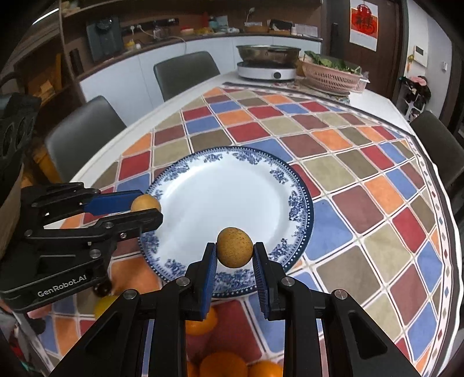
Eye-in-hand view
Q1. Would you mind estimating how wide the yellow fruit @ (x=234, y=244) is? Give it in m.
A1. 0.024

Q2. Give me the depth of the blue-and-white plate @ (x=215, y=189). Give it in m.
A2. 0.236

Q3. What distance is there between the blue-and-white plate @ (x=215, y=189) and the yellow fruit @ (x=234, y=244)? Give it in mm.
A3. 134

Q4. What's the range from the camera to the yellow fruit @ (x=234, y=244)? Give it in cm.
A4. 11.1

